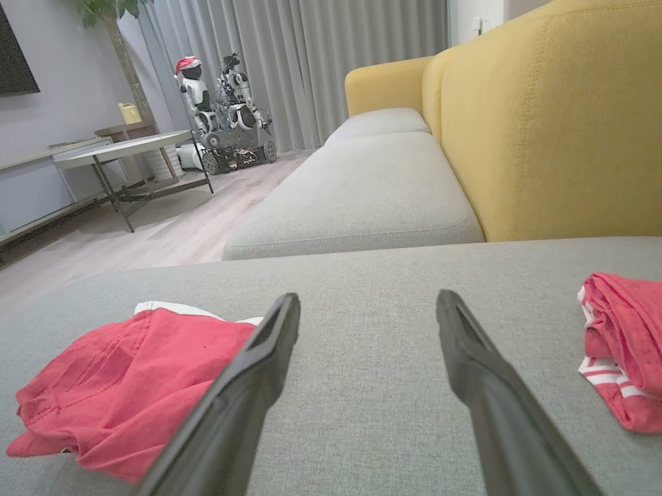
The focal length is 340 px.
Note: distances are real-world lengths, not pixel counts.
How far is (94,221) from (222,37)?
2253mm

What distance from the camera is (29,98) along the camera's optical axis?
2510 mm

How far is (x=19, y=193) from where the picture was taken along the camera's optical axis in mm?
2090

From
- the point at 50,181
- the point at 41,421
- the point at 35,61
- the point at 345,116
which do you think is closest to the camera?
the point at 41,421

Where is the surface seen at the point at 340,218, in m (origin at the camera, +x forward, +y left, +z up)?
(0.718, -0.022, 0.062)

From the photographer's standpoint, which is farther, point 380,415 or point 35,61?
point 35,61

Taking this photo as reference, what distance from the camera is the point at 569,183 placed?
1.639 feet

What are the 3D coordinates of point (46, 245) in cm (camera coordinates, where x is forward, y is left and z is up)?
(223.8, 176.9, 1.2)

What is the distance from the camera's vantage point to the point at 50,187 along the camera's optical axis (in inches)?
89.64

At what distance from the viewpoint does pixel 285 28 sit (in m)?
3.49

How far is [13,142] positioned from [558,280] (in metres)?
3.18

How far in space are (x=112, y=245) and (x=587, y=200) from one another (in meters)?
2.18

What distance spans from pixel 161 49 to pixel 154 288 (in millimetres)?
4116

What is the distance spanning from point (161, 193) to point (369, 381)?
2616 millimetres

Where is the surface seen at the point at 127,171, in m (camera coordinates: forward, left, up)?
(3.190, 1.778, 0.670)

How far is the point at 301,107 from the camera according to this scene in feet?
12.37

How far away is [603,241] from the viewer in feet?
1.41

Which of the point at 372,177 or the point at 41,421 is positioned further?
the point at 372,177

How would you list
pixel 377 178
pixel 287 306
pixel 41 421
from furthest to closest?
pixel 377 178 > pixel 41 421 > pixel 287 306

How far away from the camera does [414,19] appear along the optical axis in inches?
128.37

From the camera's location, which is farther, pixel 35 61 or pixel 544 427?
pixel 35 61

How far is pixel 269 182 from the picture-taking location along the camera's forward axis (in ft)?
8.95

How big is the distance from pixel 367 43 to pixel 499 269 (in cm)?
364.0
